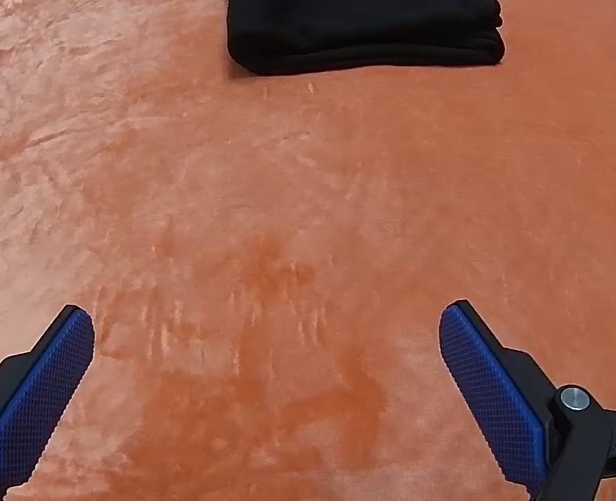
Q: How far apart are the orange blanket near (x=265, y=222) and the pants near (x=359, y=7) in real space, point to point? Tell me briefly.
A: Around 0.246 meters, point to point.
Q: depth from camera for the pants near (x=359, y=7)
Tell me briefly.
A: Around 0.383 meters.
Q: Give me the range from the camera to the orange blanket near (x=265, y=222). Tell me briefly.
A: Estimated at 0.319 meters.
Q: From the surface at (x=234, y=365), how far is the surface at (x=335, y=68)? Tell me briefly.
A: It comes to 0.288 meters.
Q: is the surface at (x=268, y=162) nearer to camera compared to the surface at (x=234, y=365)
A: no
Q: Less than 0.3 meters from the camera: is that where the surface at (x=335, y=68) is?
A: no
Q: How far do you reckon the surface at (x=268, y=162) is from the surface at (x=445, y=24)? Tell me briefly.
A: Close to 0.229 meters.
